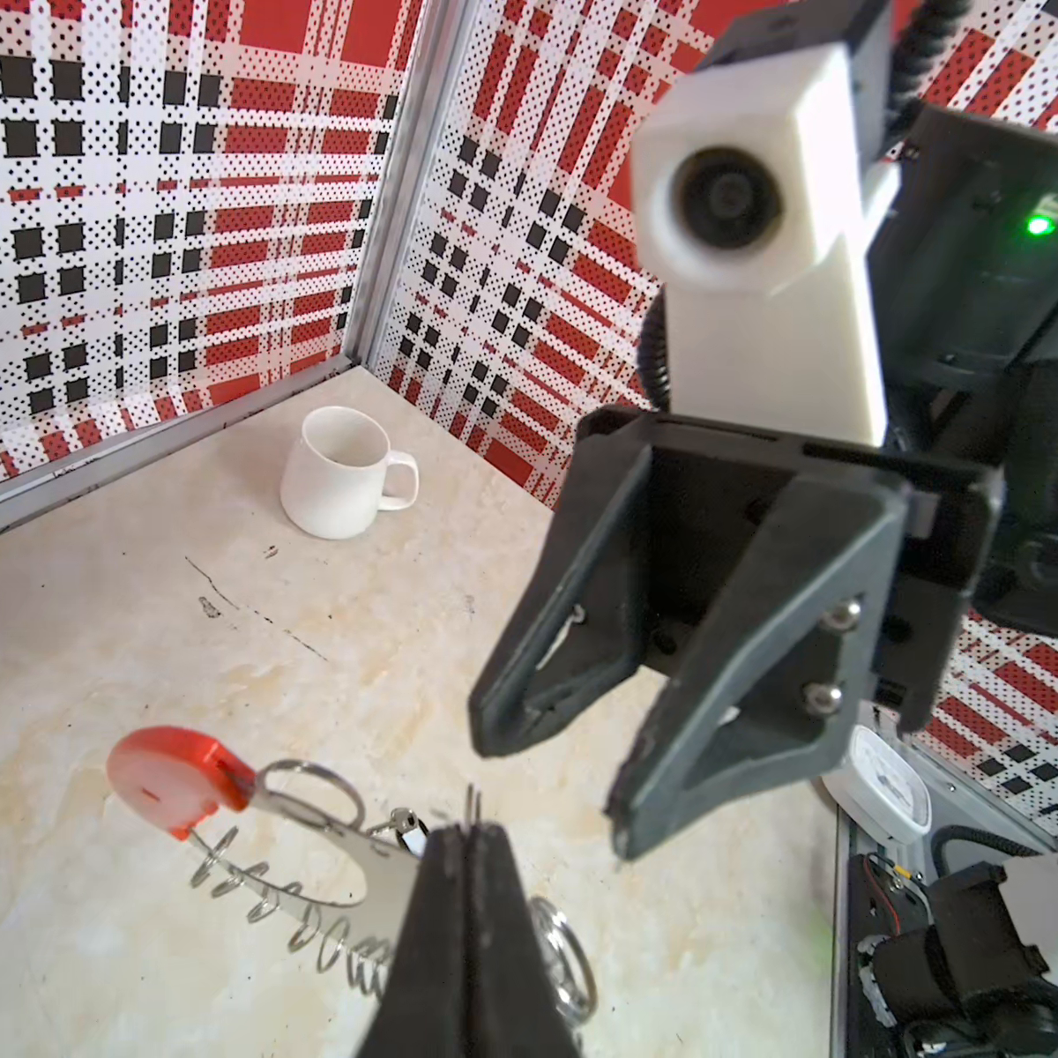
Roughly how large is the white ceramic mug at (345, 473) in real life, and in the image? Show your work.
True span ≈ 11.4 cm
Endpoints: (297, 524), (385, 433)
Span in the image = √((385 − 297)² + (524 − 433)²) = 127 px
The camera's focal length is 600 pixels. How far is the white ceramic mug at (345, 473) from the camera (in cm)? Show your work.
Depth = focal length × true span ÷ span in the image = 600 × 11.4 ÷ 127 = 53.9 cm
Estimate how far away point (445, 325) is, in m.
0.76
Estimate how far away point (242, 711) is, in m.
0.43
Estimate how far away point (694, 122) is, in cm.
10.5
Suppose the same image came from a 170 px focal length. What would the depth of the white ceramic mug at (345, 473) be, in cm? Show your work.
Depth = focal length × true span ÷ span in the image = 170 × 11.4 ÷ 127 = 15.3 cm
